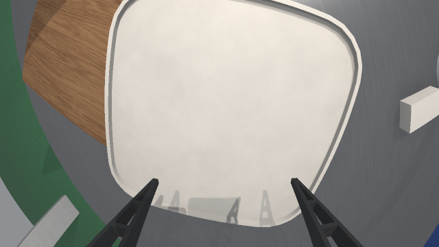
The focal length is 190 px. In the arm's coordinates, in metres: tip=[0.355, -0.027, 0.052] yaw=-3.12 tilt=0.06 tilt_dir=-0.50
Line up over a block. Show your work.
Block: at (419, 109)
Where the gripper would land: (228, 134)
Gap right in the image ≈ 0.293 m
Gap up in the image ≈ 0.047 m
Image right, in the arm's axes = (cos(yaw), sin(yaw)) = (cos(-3.12), sin(-3.12)) = (-1.000, -0.022)
Image up, in the arm's axes = (-sin(yaw), cos(yaw)) = (0.022, -1.000)
Move = gap right × image right + gap up × image up = 0.293 × (-1.000, -0.022) + 0.047 × (0.022, -1.000) = (-0.292, -0.053) m
Goal = tip + move = (0.355, -0.027) + (-0.292, -0.053) = (0.063, -0.080) m
Length of the move = √((-0.292)² + (-0.053)²) = 0.297 m
Lined up before the move (within 0.02 m)? 0.297 ≥ 0.02, so no
